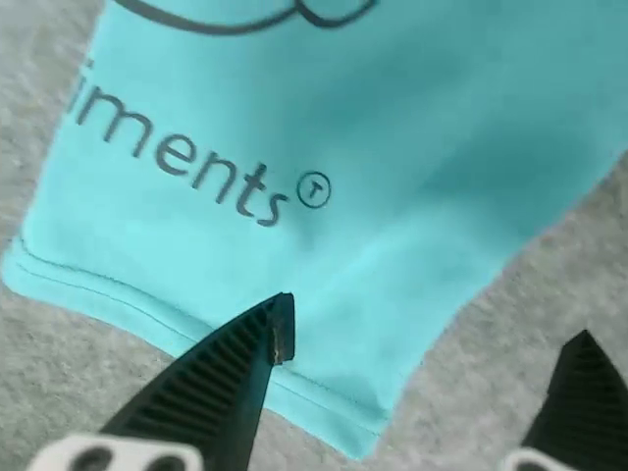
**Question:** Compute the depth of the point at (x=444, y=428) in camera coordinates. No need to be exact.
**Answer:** 18 cm.

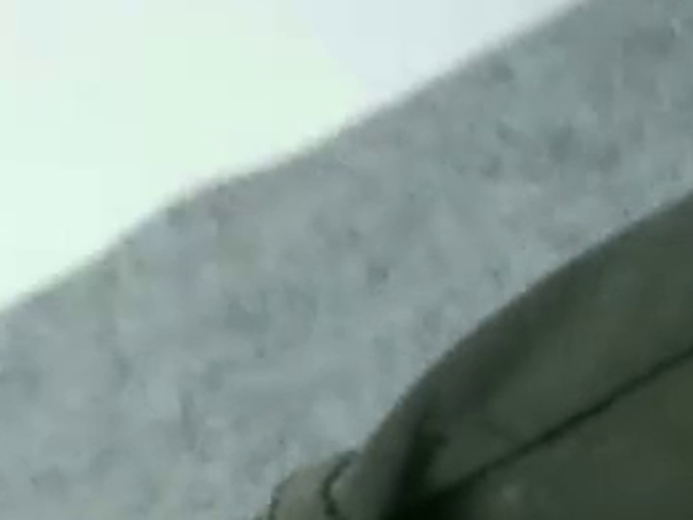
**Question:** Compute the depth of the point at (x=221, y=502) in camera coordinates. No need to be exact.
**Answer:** 26 cm.

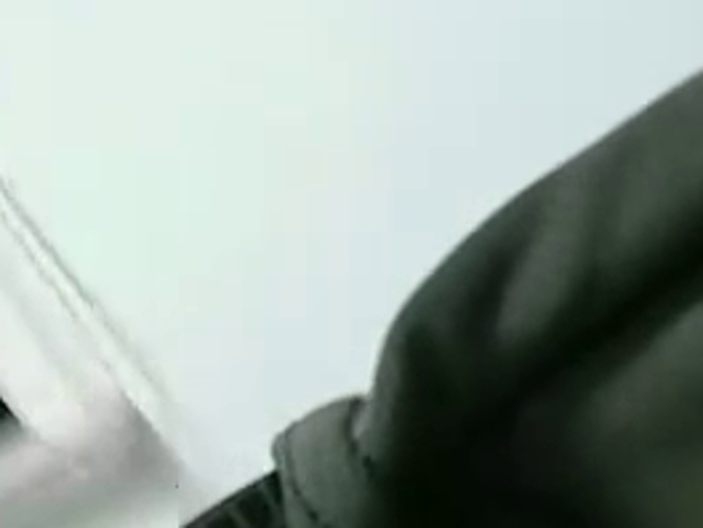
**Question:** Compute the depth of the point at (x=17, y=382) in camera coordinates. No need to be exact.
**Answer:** 63 cm.

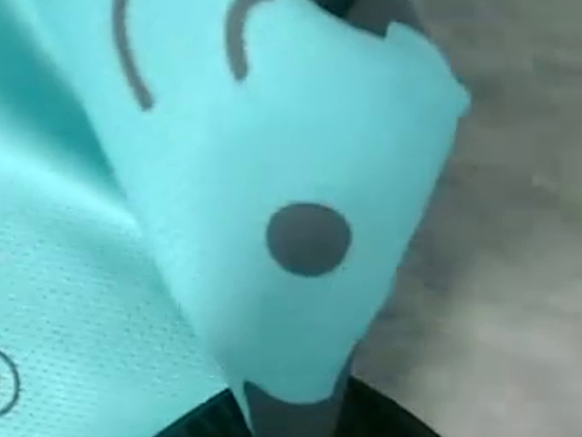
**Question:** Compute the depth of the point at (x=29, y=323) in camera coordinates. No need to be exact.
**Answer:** 14 cm.

